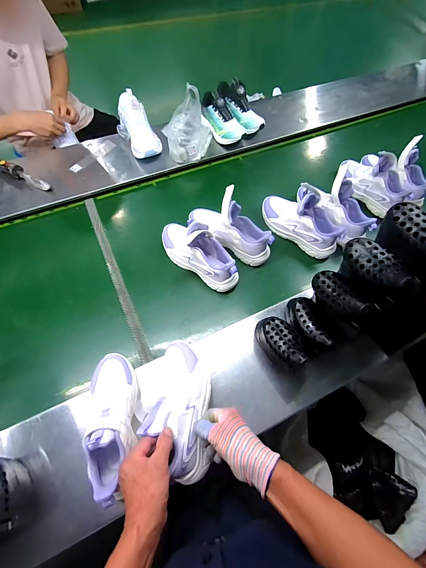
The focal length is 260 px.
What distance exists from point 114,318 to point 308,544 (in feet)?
1.850

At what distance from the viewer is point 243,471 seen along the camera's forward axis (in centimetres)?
38.2

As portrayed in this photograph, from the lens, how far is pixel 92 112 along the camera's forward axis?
118.8 cm

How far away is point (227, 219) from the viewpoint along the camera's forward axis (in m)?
0.680

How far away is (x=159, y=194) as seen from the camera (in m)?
0.873

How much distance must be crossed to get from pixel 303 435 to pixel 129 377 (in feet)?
2.247

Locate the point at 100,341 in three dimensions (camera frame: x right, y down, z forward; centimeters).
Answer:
(-27.9, 14.4, 65.7)

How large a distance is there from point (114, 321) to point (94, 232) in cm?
29.0

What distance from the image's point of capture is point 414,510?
79.0 centimetres

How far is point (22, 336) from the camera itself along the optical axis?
66.0cm

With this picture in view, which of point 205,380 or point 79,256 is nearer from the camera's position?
point 205,380

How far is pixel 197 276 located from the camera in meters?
0.735

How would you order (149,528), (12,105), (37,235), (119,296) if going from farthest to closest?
1. (12,105)
2. (37,235)
3. (119,296)
4. (149,528)

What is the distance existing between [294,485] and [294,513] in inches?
1.18

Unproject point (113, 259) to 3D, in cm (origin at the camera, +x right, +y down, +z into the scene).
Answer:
(-27.9, -7.0, 74.4)

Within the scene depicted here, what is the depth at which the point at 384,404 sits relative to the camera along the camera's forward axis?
902 mm

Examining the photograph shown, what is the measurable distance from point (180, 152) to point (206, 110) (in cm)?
20.5

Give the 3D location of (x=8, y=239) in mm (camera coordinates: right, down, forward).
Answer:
(-592, -128, 765)

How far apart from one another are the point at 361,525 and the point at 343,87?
1407 millimetres

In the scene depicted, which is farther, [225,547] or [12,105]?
[12,105]

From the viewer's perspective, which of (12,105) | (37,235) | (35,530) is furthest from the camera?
(12,105)

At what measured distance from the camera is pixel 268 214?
809 mm

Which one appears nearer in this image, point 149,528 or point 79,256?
point 149,528
